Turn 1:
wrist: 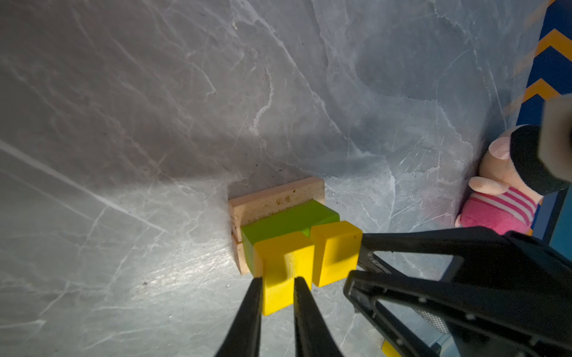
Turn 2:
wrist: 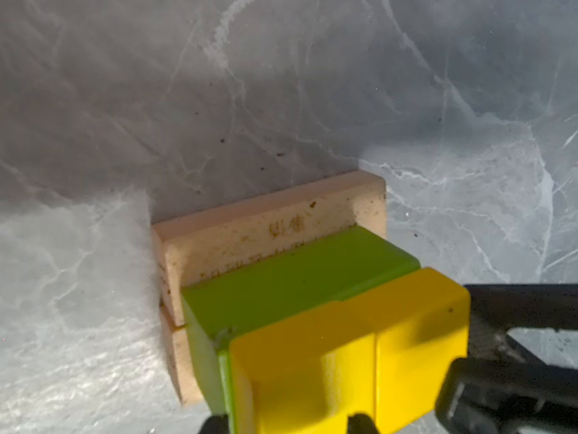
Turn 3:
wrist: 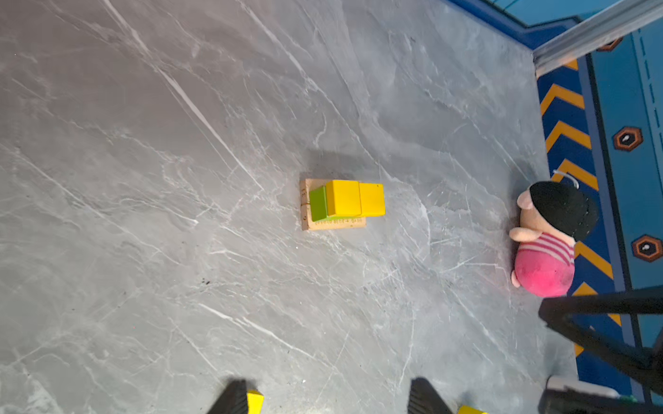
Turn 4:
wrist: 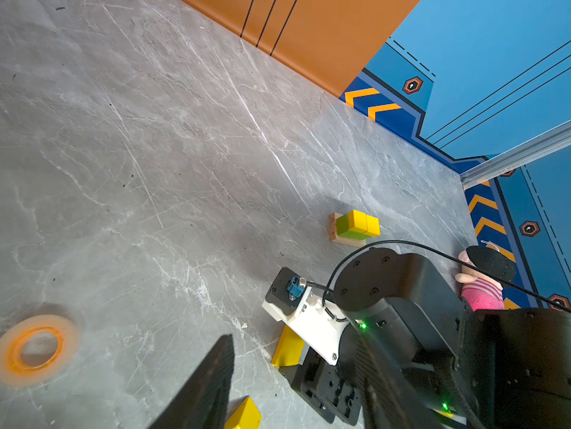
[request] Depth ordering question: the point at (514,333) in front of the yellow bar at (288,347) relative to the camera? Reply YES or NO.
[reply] YES.
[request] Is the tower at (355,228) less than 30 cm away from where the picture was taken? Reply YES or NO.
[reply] NO.
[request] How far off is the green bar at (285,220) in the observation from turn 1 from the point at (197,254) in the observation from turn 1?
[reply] Roughly 6.4 cm.
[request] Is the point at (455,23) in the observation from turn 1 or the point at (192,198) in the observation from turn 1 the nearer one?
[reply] The point at (192,198) in the observation from turn 1.
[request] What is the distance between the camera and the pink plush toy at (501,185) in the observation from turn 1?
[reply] Roughly 29.9 cm.
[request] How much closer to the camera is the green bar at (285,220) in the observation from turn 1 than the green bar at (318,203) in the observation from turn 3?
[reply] 18.0 cm.
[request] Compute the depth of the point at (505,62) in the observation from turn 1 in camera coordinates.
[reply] Roughly 30.5 cm.
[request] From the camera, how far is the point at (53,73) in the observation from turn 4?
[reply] Roughly 31.2 cm.
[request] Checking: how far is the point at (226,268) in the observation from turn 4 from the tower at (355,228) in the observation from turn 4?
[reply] Roughly 21.1 cm.
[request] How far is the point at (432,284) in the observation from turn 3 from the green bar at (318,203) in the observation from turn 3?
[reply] Roughly 21.0 cm.
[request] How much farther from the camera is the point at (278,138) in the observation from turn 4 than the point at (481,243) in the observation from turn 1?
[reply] 34.7 cm.
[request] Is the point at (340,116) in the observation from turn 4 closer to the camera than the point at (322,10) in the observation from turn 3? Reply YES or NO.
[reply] NO.
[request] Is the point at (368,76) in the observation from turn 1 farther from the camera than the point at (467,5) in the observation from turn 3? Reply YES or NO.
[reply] NO.
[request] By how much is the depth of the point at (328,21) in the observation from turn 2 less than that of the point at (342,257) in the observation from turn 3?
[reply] 21.2 cm.
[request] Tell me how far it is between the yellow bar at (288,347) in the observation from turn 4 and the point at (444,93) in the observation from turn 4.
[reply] Roughly 67.3 cm.
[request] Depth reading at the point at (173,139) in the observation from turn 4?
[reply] Roughly 35.8 cm.
